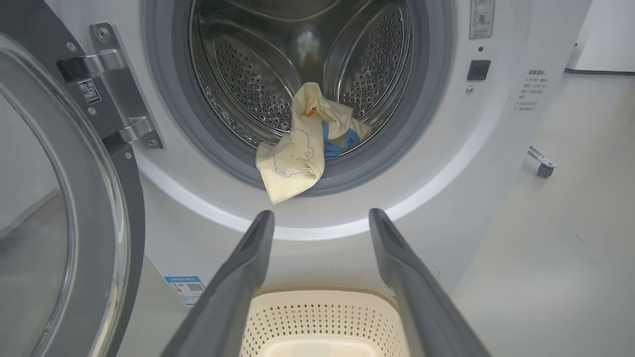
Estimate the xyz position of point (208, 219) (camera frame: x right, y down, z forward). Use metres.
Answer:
(-0.154, 0.044, 0.342)

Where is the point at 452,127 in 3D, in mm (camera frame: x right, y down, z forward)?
(164, -75, 292)

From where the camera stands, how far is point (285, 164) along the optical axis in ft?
1.080

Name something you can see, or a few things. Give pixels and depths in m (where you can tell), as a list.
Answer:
- washing machine [447, 173]: 0.319 m
- printed notice [530, 89]

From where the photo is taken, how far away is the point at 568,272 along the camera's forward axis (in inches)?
24.77

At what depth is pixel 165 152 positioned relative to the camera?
299 millimetres

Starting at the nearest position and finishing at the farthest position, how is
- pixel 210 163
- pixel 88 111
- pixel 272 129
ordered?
pixel 88 111
pixel 210 163
pixel 272 129

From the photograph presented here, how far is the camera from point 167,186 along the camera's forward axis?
1.038 feet

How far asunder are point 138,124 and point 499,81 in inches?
15.61

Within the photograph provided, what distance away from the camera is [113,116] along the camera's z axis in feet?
0.766

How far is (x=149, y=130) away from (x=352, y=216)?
282 mm

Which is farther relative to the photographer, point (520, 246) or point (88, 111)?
point (520, 246)

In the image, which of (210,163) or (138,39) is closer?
(138,39)

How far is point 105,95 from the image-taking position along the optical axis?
0.737 feet

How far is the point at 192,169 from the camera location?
31.5 centimetres

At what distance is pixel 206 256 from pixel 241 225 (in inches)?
3.51

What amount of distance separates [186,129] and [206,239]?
17.0 centimetres

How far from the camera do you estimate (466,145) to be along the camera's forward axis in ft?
0.992
